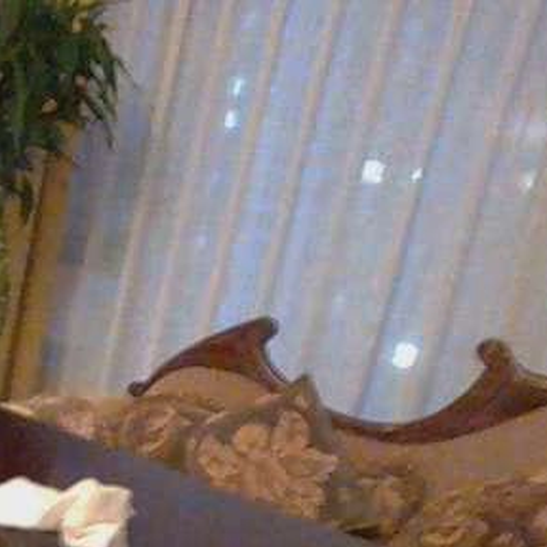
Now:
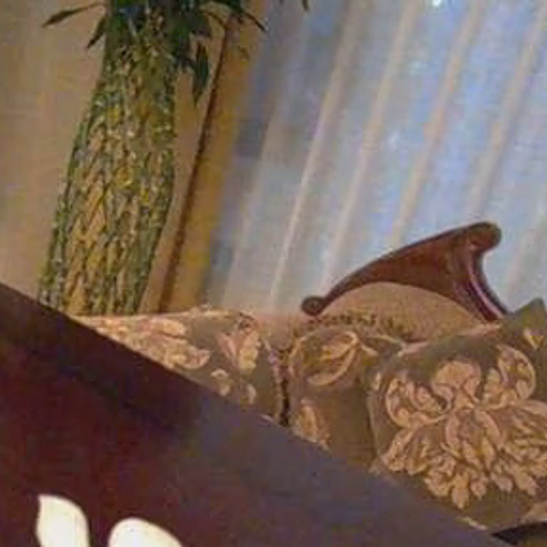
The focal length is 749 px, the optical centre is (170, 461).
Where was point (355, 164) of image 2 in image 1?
[163, 272]
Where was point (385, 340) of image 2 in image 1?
[196, 411]
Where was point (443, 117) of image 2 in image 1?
[230, 234]
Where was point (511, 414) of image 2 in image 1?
[294, 460]
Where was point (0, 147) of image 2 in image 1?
out of view
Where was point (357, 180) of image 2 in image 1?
[166, 285]
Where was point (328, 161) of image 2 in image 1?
[141, 269]
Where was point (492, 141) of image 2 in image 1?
[270, 253]
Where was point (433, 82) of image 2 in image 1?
[219, 207]
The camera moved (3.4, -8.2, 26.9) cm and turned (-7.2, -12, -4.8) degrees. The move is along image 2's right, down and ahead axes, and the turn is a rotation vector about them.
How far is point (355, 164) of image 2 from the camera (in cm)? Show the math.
Same point in image 1: (163, 272)
Lens distortion: small
Without the rotation = (163, 272) rotated by (7.2, 12, 4.8) degrees = (346, 169)
Shift in x = 346 - 355 = -9 px, too small to triangulate
Estimated depth ≈ 234.0 cm
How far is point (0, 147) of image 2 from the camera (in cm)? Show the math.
Same point in image 1: out of view, so can't triangulate
Estimated depth ≈ 262.6 cm
